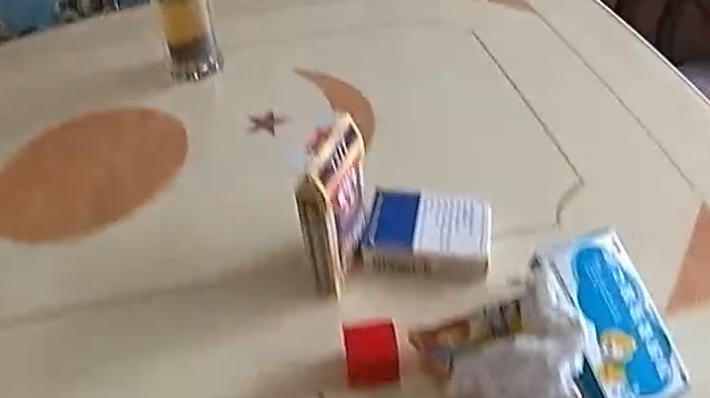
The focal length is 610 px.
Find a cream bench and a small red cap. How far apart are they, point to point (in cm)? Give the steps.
Cream bench: pixel (427, 54), depth: about 62.3 cm
Small red cap: pixel (373, 353), depth: about 33.9 cm
Gap across the image: about 28.6 cm
Depth gap = 62.3 - 33.9 = 28.4 cm
Total distance = sqrt(gap across the image^2 + depth gap^2) = sqrt(28.6^2 + 28.4^2) = 40.3 cm
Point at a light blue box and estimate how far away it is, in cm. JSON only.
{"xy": [621, 327], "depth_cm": 33.9}
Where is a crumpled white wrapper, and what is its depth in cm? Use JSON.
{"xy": [522, 371], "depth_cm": 32.0}
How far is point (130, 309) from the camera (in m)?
0.40
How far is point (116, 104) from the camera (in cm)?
58.5
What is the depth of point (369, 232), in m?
0.41
